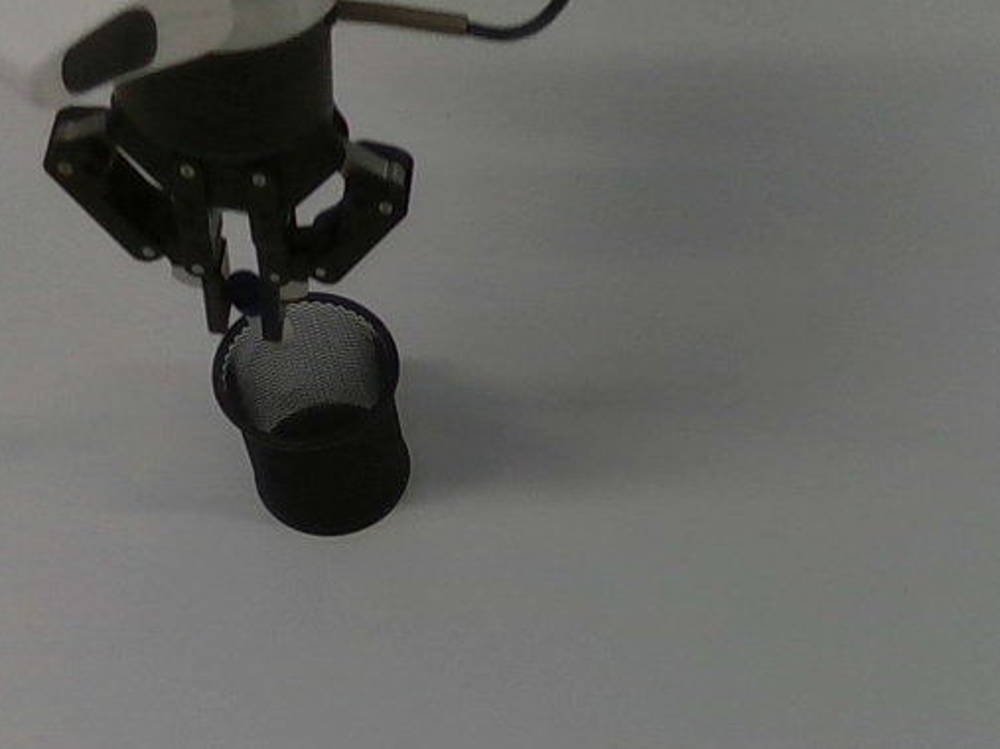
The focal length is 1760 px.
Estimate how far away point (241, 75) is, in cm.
56.7
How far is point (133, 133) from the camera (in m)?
0.623
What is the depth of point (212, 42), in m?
0.540
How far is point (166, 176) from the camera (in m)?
0.641
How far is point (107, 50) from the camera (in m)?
0.521
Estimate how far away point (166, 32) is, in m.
0.529
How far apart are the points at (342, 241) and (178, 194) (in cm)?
6.2
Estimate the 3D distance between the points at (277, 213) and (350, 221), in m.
0.027
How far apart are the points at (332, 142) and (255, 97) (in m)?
0.054
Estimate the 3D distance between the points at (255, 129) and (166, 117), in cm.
2.9
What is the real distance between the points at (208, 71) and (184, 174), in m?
0.072
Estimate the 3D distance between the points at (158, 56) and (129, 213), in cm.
13.3
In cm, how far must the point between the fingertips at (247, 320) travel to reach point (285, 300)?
2.9
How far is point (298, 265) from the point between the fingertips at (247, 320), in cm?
5.2
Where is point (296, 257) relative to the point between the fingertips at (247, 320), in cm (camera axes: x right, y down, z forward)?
2.9, -1.7, -4.4
